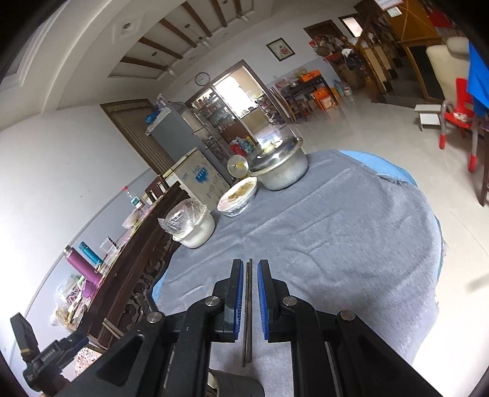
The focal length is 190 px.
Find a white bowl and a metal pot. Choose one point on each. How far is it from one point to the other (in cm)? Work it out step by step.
White bowl: pixel (204, 228), depth ≈ 66.6 cm
Metal pot: pixel (279, 167), depth ≈ 54.5 cm
Offset in the image plane ≈ 31.4 cm
Depth offset = 66.6 - 54.5 = 12.1 cm
Distance = √(offset in the image plane² + depth offset²) = √(31.4² + 12.1²) = 33.7 cm
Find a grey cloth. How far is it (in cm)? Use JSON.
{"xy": [352, 239], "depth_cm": 30.3}
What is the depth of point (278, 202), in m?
0.566
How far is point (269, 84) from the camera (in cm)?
372.1
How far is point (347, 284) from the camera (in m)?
0.249
